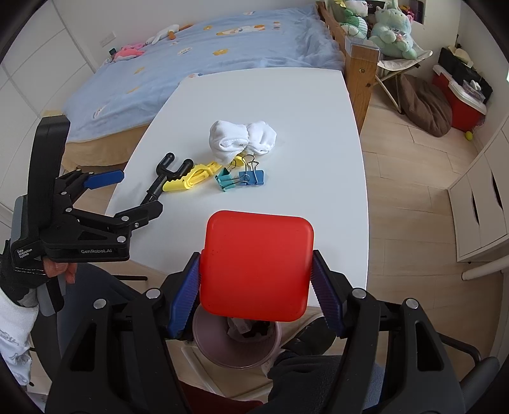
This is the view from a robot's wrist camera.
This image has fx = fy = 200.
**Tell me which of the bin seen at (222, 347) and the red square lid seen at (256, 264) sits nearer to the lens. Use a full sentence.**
Of the bin seen at (222, 347) and the red square lid seen at (256, 264), nearest the camera position is the red square lid.

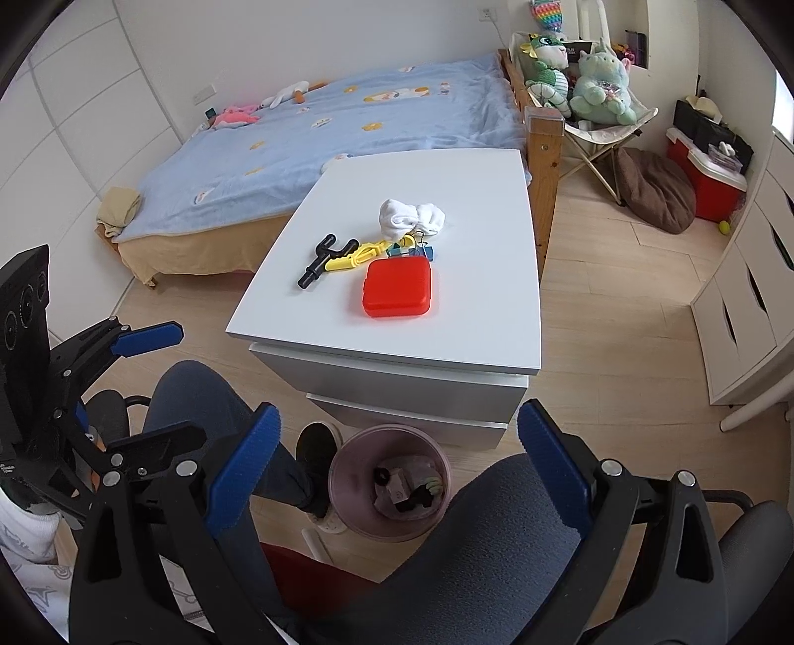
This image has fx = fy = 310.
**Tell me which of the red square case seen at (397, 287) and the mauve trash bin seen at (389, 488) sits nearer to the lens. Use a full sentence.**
Of the red square case seen at (397, 287) and the mauve trash bin seen at (389, 488), nearest the camera position is the red square case.

